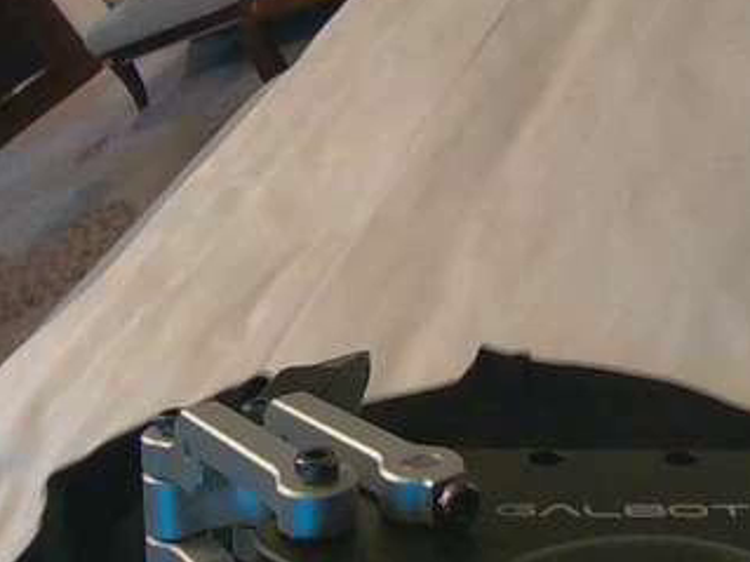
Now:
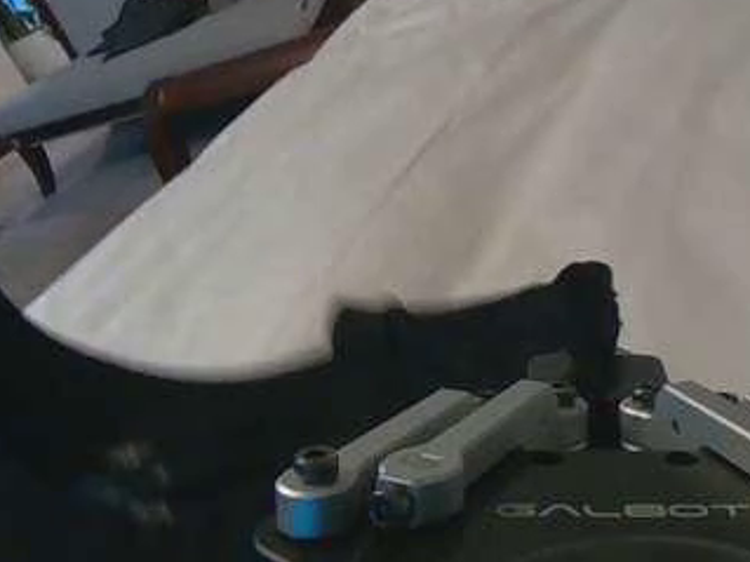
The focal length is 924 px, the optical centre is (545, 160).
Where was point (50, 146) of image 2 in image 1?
[140, 63]
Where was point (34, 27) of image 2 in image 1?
out of view
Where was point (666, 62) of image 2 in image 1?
out of view
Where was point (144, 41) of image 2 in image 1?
out of view
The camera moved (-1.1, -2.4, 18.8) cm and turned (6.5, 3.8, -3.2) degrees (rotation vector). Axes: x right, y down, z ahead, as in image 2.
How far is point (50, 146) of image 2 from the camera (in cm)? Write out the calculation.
Same point in image 1: (140, 63)
Lens distortion: small
Corrected for the turn = (140, 63) rotated by (-6.5, -3.8, 3.2) degrees = (71, 142)
Shift in x = 71 - 50 = 21 px
Pixels from centre = 71 - 545 = -474 px
Depth = (focal length * move right - pixels from centre * move ahead) / shift = (924 * (-1.1) - (-474) * 18.8) / 21 = (-1016.4 - (-8911.2)) / 21 = 7894.8 / 21 = 375.9 cm
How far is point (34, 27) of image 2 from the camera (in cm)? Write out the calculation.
Same point in image 1: out of view, so can't triangulate
Depth ~ 485.9 cm
